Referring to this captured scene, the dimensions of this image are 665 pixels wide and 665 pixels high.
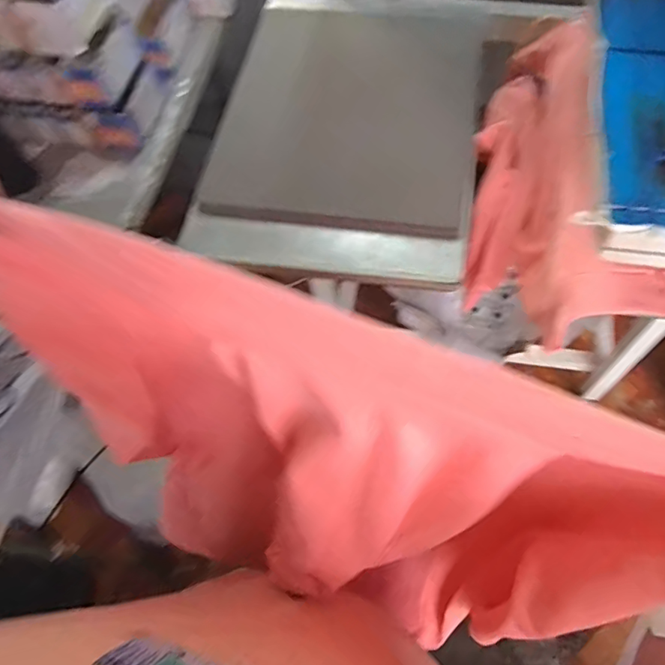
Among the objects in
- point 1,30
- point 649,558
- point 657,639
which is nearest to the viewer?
point 649,558

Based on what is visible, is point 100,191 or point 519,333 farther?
point 519,333

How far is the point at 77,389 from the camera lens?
0.48m

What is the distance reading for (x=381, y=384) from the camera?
33.0 centimetres

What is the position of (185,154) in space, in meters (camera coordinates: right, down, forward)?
(-0.306, -0.373, 1.150)

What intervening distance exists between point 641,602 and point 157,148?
1046mm

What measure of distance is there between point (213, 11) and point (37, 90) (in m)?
0.45

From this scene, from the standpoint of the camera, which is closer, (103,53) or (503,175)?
(503,175)

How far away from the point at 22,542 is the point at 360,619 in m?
0.71

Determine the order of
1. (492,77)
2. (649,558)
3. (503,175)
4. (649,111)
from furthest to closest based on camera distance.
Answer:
(492,77) > (503,175) > (649,111) > (649,558)

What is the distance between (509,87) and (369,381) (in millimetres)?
835

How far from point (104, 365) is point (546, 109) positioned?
848 mm

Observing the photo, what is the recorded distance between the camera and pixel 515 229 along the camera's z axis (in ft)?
2.62

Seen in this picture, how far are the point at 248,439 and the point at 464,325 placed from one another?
81.0 centimetres

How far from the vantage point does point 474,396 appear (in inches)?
12.50

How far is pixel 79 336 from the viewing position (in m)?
0.45

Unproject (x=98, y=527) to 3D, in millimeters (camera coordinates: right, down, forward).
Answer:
(-637, 542, 1441)

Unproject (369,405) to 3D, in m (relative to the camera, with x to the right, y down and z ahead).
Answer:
(0.026, 0.051, 0.342)

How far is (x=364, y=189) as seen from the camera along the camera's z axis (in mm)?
800

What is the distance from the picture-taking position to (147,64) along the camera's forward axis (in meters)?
1.03

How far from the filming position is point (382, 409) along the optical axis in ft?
1.11

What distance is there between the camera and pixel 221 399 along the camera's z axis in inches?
23.03

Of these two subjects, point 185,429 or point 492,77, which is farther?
point 492,77
